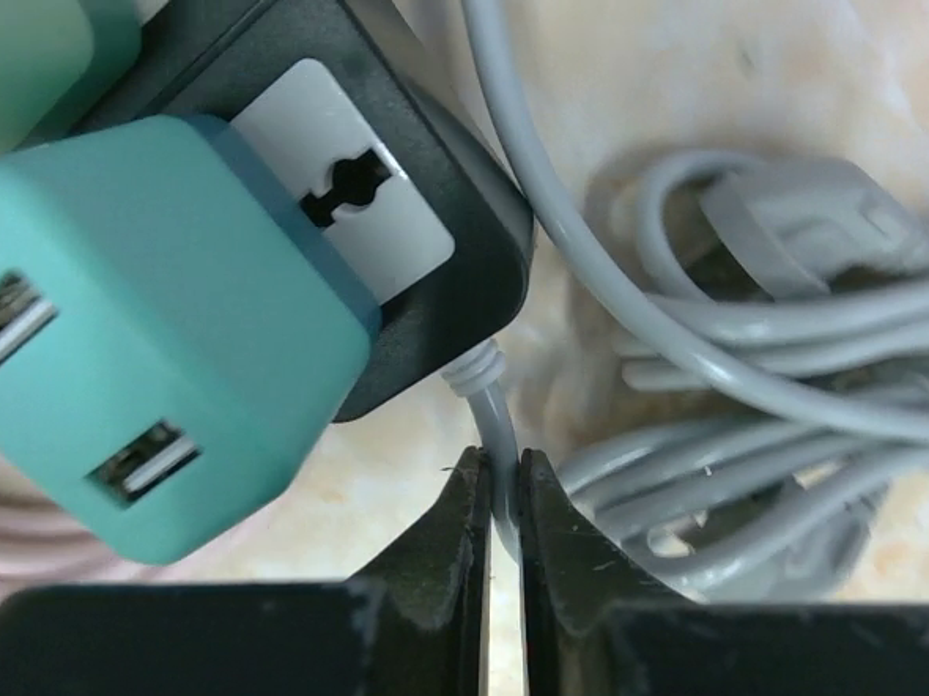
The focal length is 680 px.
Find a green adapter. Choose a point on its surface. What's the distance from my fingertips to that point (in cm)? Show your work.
Where the fingertips would meet: at (506, 466), depth ≈ 14.9 cm
Green adapter: at (114, 298), depth ≈ 7.0 cm
Ahead = object depth - fingertip depth = 7.0 - 14.9 = -7.9 cm
Right of the fingertips ≈ -4.1 cm
Down from the fingertips ≈ -2.8 cm
Straight-line distance = sqrt(ahead^2 + right^2 + down^2) = sqrt((-7.9)^2 + (-4.1)^2 + (-2.8)^2) = 9.3 cm
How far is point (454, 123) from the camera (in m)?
0.114
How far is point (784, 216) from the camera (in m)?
0.144
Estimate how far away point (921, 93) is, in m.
0.167
